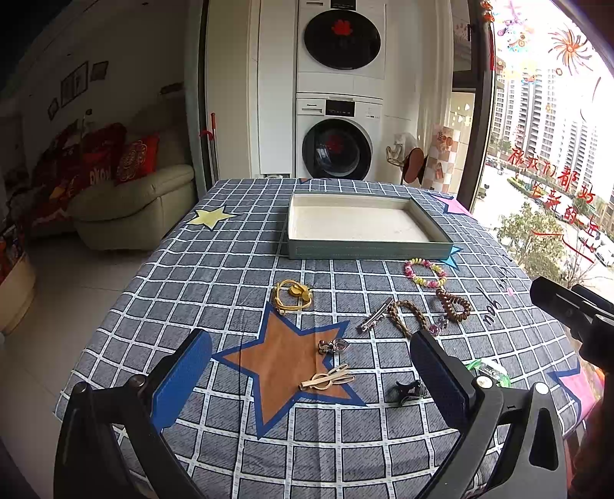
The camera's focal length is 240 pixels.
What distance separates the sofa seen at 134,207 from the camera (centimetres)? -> 98.3
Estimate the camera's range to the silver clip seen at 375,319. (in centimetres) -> 27.4
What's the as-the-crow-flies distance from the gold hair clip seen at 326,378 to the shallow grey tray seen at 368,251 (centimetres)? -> 21.5
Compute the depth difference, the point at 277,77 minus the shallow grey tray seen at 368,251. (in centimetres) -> 84.8
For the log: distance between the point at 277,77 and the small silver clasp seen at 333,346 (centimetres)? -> 165.7
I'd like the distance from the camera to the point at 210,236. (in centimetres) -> 42.8
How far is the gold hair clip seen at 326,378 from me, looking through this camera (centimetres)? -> 21.4
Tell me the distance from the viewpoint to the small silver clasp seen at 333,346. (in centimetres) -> 24.2
